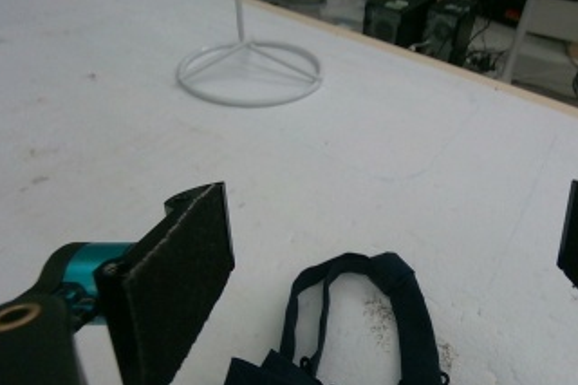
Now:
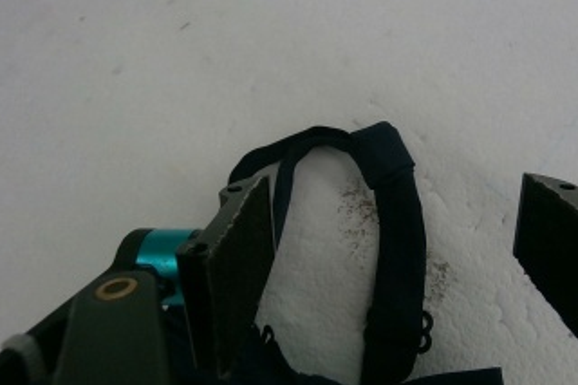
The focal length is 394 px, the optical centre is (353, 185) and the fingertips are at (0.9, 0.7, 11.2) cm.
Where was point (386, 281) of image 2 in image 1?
[409, 355]
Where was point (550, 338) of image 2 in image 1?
out of view
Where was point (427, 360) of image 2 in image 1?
out of view
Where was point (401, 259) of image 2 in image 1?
[417, 337]
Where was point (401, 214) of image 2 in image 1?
[413, 302]
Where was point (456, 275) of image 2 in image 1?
[456, 351]
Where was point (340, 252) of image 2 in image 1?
[370, 342]
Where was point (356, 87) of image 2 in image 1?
[363, 237]
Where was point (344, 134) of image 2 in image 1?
[365, 258]
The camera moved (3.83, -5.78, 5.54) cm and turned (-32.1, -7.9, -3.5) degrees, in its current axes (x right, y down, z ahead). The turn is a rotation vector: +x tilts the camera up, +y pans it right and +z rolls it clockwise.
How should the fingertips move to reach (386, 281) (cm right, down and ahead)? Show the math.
Same point in image 1: (409, 355)
Lens distortion: small
Without the rotation = (409, 355) rotated by (32.1, 7.9, 3.5) degrees = (457, 130)
Parallax in y = 130 - 281 = -151 px
Pixels from centre = 130 - 185 = -55 px
Depth = (focal length * move down - pixels from centre * move ahead) / parallax = (394 * (-5.78) - (-55) * 5.54) / (-151) = (-2277.32 - (-304.7)) / (-151) = -1972.62 / (-151) = 13.1 cm
Right of the camera = (x - centre x) * depth / focal length = (386 - 353) * 13.1 / 394 = 1.1 cm
Down from the camera = (y - centre y) * depth / focal length = (281 - 185) * 13.1 / 394 = 3.2 cm
From the fingertips = (right, down, depth) - fingertips = (1.1, 3.2, 13.1) - (0.9, 0.7, 11.2) = (0.2, 2.5, 1.9) cm
Would the fingertips close on that exact spot? no
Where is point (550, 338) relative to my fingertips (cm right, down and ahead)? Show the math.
Same point in image 1: out of view, so can't triangulate
Estimated depth ≈ 13.2 cm
Right of the camera = (x - centre x) * depth / focal length = (550 - 353) * 13.2 / 394 = 6.6 cm
Down from the camera = (y - centre y) * depth / focal length = (338 - 185) * 13.2 / 394 = 5.1 cm
From the fingertips = (right, down, depth) - fingertips = (6.6, 5.1, 13.2) - (0.9, 0.7, 11.2) = (5.7, 4.4, 2.0) cm
Would the fingertips close on that exact spot? no
